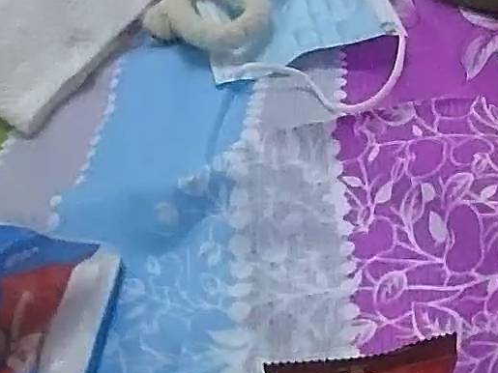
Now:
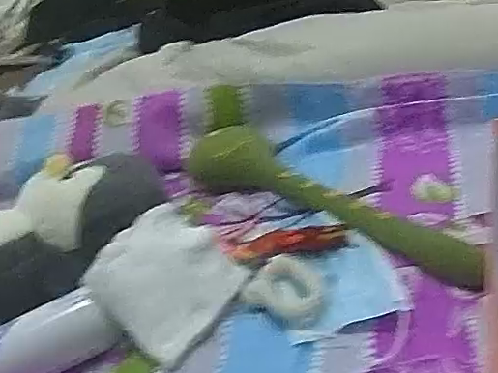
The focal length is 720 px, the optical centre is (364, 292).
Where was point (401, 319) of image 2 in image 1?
[392, 47]
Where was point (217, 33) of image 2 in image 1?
out of view
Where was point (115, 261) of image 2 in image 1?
out of view
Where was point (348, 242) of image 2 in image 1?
out of view
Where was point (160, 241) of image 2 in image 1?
out of view
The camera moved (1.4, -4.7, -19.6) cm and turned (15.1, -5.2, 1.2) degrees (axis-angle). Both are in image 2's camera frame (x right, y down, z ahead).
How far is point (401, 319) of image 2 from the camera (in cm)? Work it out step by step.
In image 1: (392, 47)
Lens distortion: too large to triangulate
Estimated depth ≈ 54.0 cm
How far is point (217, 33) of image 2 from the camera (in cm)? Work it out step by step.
In image 1: out of view, so can't triangulate
Estimated depth ≈ 113.0 cm
